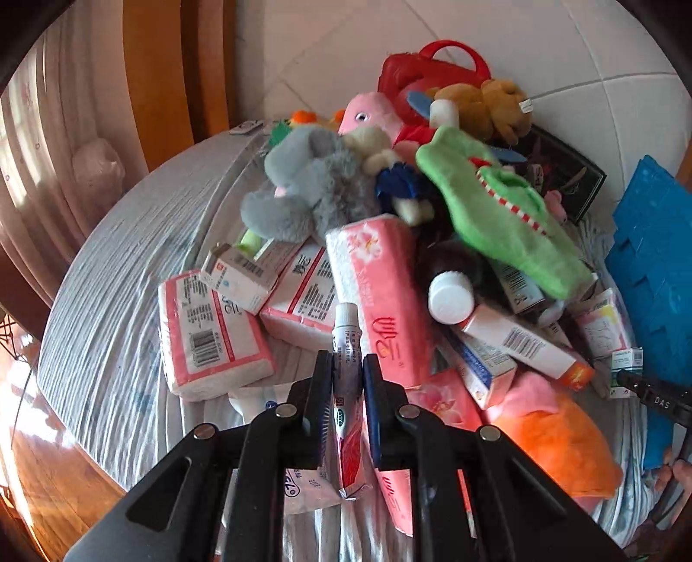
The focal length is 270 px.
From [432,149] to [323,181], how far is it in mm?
107

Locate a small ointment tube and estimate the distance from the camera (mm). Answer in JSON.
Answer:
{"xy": [347, 346], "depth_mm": 114}

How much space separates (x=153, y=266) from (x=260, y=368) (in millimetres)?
229

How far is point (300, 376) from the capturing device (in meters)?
0.225

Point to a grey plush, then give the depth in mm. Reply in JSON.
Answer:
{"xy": [316, 190], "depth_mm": 193}

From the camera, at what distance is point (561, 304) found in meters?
0.185

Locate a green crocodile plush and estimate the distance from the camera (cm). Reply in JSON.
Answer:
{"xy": [502, 212], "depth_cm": 18.4}

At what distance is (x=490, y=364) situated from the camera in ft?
0.511

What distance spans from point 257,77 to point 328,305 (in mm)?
727

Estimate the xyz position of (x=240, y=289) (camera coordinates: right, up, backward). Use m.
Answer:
(-0.083, 0.002, -0.199)

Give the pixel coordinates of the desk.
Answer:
(108,329)

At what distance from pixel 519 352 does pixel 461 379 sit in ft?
0.171

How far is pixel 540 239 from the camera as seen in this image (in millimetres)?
177

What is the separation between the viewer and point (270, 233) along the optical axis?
22.2 centimetres

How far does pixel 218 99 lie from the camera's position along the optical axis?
1.678 feet

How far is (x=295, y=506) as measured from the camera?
0.148m

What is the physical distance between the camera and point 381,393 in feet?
0.280

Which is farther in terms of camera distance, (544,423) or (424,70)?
(424,70)

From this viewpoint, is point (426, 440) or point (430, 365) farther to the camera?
point (430, 365)

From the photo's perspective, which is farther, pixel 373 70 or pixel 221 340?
pixel 373 70

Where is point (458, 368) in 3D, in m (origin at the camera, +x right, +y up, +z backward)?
(0.089, -0.060, -0.191)
